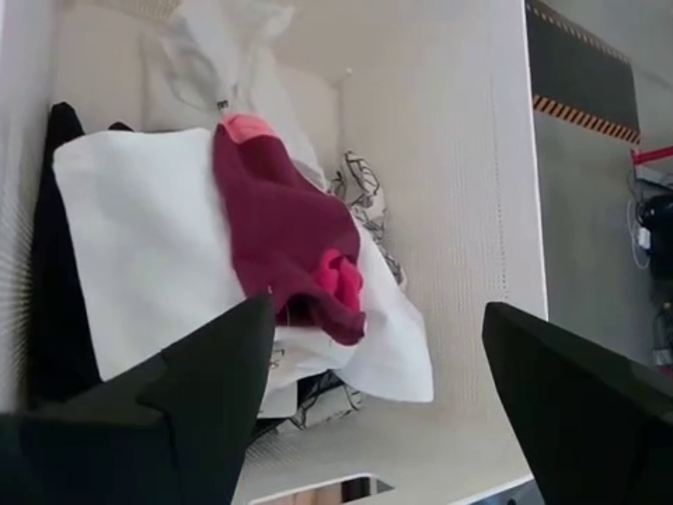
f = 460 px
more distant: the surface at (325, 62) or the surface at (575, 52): the surface at (575, 52)
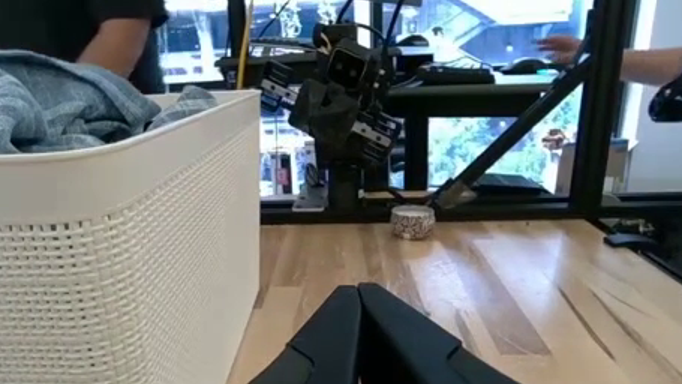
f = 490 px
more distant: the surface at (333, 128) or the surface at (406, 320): the surface at (333, 128)
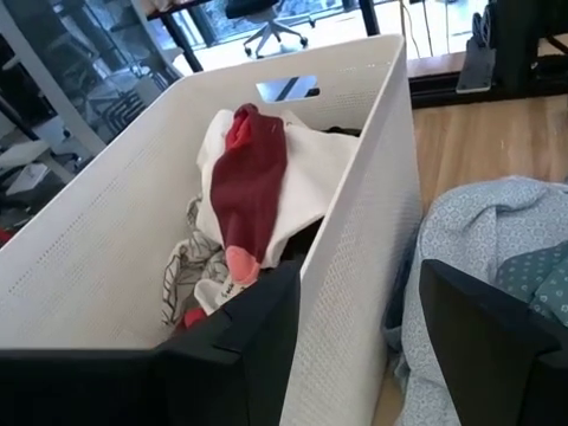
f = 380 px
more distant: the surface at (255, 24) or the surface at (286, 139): the surface at (255, 24)
